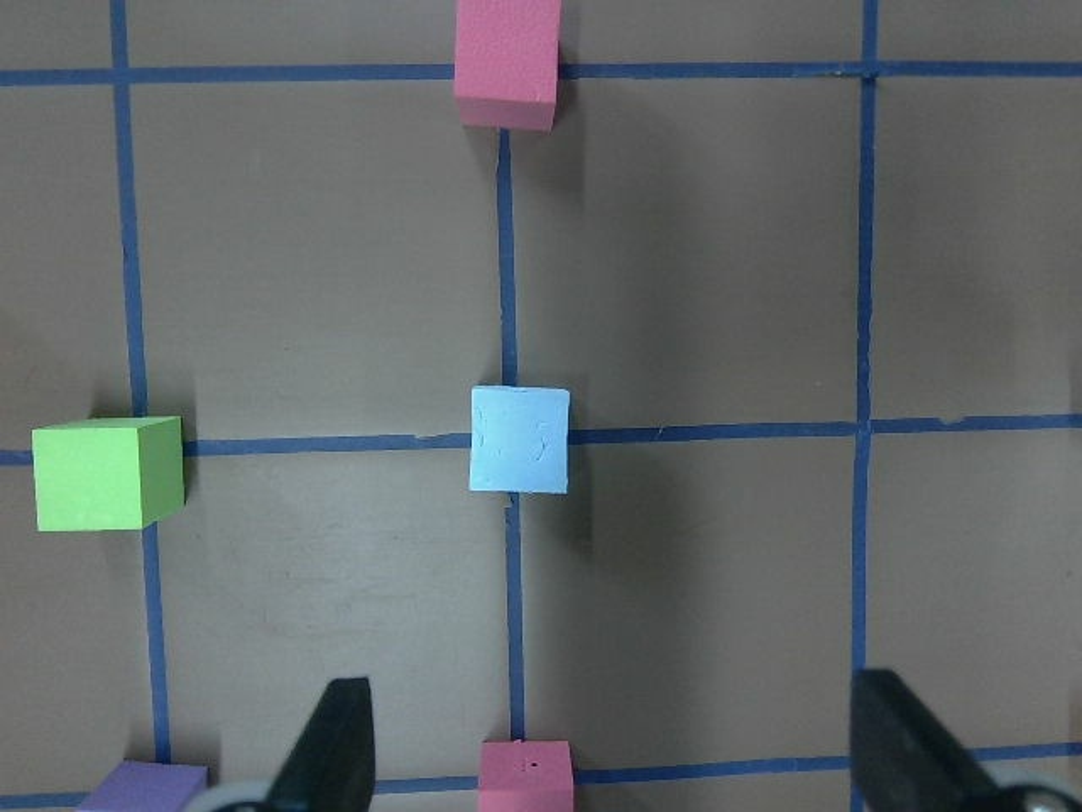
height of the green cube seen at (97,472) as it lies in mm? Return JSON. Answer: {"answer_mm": 61}
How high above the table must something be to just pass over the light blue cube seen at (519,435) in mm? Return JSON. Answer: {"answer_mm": 60}
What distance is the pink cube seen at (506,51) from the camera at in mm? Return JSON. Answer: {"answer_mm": 455}
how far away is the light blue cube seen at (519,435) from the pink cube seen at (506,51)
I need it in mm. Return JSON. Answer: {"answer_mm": 224}
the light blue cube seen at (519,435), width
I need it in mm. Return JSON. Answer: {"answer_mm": 56}
